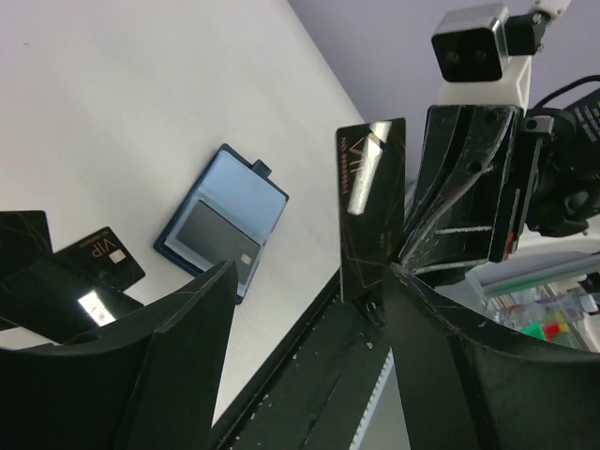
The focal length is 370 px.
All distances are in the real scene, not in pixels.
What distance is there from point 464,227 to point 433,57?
556 millimetres

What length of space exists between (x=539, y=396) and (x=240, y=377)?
0.331 m

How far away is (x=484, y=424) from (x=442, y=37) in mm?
240

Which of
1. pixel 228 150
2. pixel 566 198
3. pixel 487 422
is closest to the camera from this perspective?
pixel 487 422

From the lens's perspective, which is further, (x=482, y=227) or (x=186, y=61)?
(x=186, y=61)

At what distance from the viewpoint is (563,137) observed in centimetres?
26.5

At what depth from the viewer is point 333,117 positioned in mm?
656

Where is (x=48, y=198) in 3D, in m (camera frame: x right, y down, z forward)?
(-0.203, -0.022, 0.286)

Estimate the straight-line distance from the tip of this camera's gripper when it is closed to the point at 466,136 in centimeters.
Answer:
15.3

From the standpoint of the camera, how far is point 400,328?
0.121 metres

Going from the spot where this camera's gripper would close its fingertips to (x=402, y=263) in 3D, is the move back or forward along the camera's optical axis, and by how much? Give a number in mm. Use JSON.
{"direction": "forward", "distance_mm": 54}

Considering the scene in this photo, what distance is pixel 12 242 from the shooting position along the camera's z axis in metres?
0.259

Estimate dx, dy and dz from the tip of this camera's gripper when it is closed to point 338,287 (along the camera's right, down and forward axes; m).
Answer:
(0.045, 0.064, 0.344)

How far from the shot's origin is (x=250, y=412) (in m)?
0.336

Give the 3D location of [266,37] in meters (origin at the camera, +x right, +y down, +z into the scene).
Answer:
(-0.063, -0.314, 0.606)

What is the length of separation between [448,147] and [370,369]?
326 millimetres

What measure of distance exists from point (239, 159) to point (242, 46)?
0.734 feet

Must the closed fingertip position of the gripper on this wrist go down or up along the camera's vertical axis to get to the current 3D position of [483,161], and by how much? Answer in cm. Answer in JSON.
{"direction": "up", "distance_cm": 5.7}

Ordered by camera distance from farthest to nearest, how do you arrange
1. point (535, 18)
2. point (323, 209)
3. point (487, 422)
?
point (323, 209) > point (535, 18) > point (487, 422)

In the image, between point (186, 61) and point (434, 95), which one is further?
point (434, 95)

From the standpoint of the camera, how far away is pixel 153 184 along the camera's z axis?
355 mm

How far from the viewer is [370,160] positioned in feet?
0.568

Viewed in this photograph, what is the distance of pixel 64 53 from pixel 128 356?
387mm

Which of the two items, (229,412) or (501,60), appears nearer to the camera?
(501,60)

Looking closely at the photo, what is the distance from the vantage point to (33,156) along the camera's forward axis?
290 mm

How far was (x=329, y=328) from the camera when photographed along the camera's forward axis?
1.460 ft

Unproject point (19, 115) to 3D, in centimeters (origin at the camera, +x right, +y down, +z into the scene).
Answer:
(-23.2, -8.9, 29.4)
